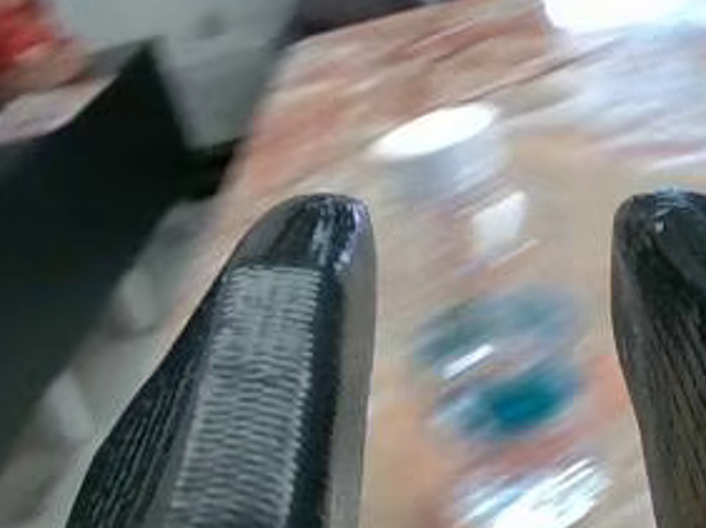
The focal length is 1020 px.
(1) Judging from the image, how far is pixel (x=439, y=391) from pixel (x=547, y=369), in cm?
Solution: 3.1 cm
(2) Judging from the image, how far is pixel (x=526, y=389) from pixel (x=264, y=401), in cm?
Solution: 23.0 cm
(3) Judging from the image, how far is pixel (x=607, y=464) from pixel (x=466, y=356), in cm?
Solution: 8.9 cm
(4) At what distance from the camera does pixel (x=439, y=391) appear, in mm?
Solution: 292 mm
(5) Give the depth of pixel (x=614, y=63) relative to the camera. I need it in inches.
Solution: 28.1 in
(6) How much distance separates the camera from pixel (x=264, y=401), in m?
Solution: 0.063 m
